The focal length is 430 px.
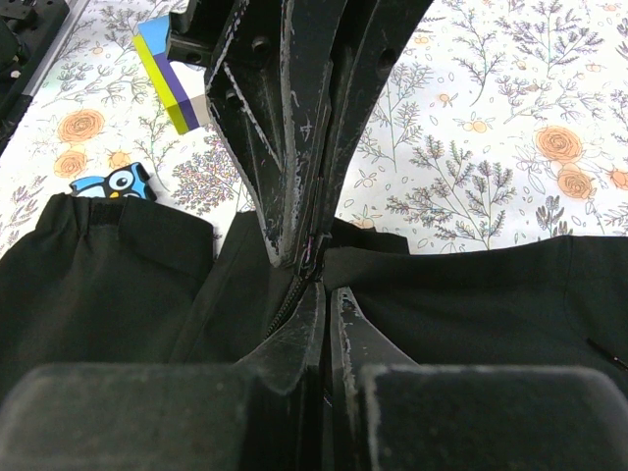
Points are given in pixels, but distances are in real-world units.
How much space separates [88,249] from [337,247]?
156 mm

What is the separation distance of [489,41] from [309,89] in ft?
1.143

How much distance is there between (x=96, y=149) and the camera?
1.173 ft

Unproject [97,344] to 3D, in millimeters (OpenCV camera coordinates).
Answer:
(-127, 64, 252)

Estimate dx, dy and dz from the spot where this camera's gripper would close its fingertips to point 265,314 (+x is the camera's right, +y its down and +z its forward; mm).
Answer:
(-35, 28, 112)

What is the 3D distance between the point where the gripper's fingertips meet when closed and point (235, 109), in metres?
0.089

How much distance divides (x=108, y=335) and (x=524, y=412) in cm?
26.6

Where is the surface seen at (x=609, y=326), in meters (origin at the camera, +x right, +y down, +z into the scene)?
(0.181, 0.056, 0.250)

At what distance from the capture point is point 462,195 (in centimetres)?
32.3

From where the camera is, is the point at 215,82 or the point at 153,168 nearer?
the point at 215,82

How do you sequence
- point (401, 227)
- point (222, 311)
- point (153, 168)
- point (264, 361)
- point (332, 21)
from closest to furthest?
point (264, 361) → point (332, 21) → point (222, 311) → point (401, 227) → point (153, 168)

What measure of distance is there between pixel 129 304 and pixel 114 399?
249mm

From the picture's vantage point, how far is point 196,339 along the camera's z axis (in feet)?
0.821

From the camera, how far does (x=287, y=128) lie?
0.470 feet

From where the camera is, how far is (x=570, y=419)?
1.19 inches

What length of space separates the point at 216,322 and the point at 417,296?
4.82 inches

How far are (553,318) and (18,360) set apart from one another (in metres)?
0.320

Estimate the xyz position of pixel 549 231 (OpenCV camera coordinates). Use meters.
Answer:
(0.174, -0.003, 0.305)

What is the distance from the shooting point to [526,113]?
14.19 inches

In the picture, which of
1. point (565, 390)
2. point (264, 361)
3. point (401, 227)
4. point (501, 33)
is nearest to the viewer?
point (565, 390)

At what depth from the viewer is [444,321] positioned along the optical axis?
250 mm

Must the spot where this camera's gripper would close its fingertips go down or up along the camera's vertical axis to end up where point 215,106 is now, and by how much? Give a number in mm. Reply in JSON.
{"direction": "up", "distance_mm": 73}

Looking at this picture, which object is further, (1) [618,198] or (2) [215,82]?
(1) [618,198]

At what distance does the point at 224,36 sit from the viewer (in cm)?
16.1

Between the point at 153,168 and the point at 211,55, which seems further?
the point at 153,168

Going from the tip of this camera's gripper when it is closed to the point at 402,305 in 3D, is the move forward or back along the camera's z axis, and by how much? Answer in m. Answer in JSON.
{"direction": "forward", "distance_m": 0.104}

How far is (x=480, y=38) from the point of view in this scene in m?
0.409
